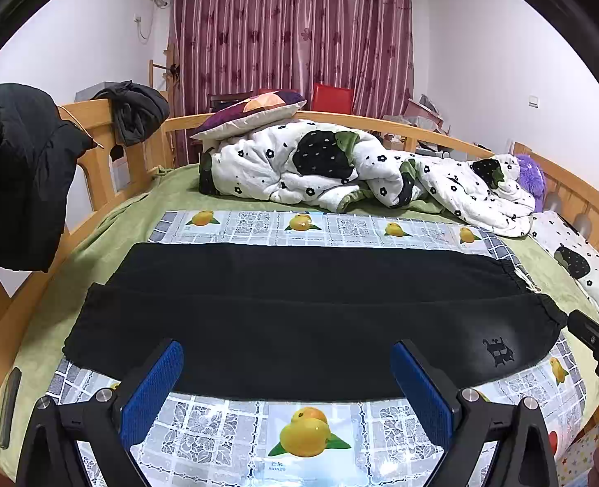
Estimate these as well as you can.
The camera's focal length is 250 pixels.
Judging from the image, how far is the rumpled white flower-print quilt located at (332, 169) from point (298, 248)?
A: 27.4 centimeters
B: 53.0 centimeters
A: 27.4 centimeters
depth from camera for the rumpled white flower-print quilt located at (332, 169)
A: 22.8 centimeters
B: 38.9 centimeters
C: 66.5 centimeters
C: 66.5 centimeters
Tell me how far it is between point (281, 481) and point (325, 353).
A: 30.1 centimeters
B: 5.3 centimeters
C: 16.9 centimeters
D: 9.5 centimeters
C: 16.9 centimeters
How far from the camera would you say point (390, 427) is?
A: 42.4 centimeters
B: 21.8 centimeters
B: 21.8 centimeters
